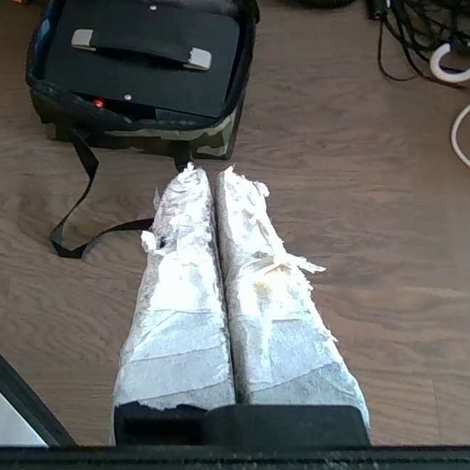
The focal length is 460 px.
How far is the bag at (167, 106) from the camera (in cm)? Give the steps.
Actual size ≈ 28.6 cm
Endpoints: (34, 106), (242, 106)
Size in the image = 242 - 34 = 208 px
Distance from the camera = focal length * actual size / size in the image = 460 * 28.6 / 208 = 63.2 cm
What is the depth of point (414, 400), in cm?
64.5
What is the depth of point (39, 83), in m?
0.608
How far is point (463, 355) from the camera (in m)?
0.660
